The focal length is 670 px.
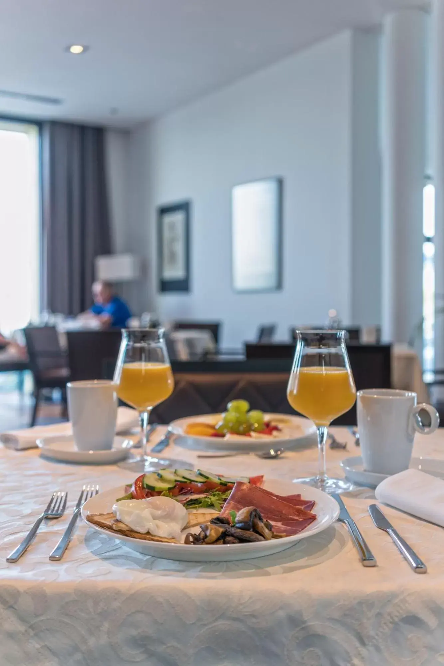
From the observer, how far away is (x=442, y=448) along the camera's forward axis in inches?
49.4

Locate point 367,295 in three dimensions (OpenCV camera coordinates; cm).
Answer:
(130, -34, 595)

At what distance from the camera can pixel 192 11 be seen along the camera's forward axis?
5.28 m

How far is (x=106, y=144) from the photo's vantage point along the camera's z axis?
8.81 meters

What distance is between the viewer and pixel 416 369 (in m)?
3.46

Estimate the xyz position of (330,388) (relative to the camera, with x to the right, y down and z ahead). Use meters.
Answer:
(0.16, 0.08, 1.00)

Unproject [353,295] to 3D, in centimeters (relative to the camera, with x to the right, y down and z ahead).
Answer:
(115, -33, 584)

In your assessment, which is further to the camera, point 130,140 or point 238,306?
point 130,140

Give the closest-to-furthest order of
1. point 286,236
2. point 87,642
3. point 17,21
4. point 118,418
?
1. point 87,642
2. point 118,418
3. point 17,21
4. point 286,236

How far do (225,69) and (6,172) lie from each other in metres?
3.27

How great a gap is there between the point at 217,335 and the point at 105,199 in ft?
11.0

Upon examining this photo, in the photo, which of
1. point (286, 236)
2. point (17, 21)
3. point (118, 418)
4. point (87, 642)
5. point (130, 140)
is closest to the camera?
point (87, 642)

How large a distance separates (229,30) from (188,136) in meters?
2.24

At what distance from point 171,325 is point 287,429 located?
5.20 metres

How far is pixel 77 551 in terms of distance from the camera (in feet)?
2.26

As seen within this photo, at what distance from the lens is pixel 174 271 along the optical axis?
8180 millimetres

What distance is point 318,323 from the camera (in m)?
6.25

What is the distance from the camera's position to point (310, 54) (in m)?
6.15

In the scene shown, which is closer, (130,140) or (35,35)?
(35,35)

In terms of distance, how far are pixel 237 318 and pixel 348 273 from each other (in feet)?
5.37

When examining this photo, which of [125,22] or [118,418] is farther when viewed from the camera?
[125,22]

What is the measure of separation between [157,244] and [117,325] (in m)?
1.82

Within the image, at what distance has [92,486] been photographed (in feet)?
3.14
